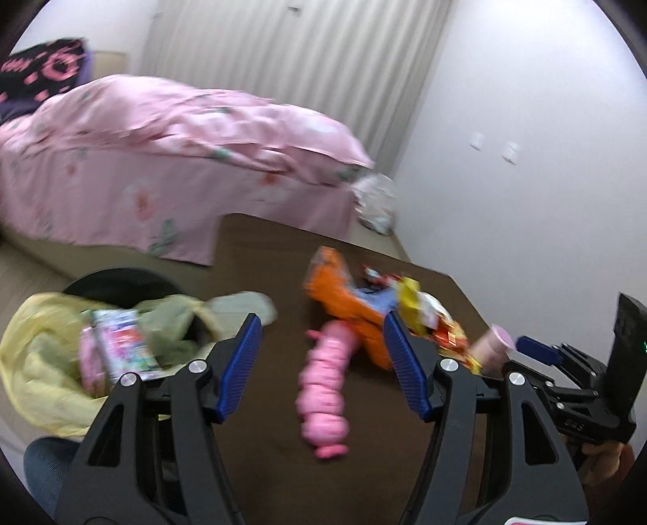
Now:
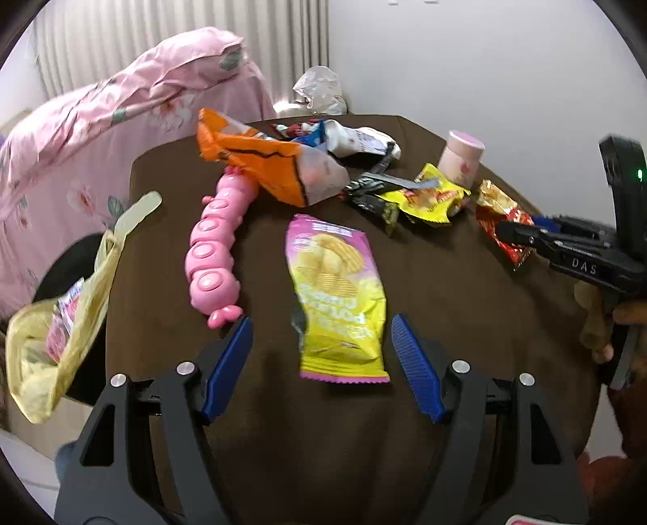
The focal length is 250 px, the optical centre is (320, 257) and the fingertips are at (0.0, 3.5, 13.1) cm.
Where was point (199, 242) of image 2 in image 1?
[322, 387]
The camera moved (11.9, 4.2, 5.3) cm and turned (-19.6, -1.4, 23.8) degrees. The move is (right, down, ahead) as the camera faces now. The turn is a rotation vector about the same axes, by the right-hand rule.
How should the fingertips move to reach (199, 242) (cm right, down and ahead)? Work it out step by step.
In image 1: (322, 387)
Lens distortion: too large to triangulate
Depth ≈ 15.8 cm
Right of the camera ≈ -8.4 cm
Down from the camera ≈ -1.1 cm
From the fingertips = (right, down, depth) - fingertips = (-8.4, -1.1, 15.8) - (0.0, 3.5, 13.1) = (-8.4, -4.6, 2.7) cm
Would closing now pinch that exact spot? no
